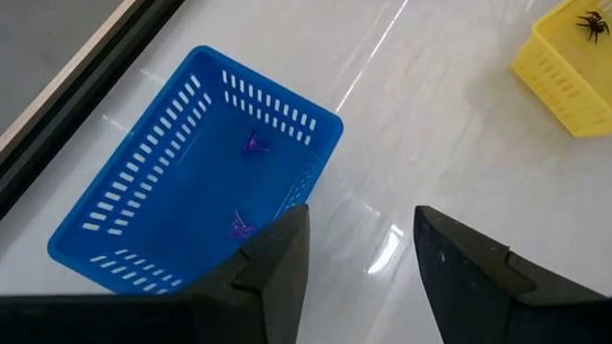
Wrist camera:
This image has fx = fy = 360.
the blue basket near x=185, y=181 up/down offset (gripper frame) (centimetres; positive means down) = 5.1
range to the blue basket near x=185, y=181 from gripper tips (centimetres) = 19.4
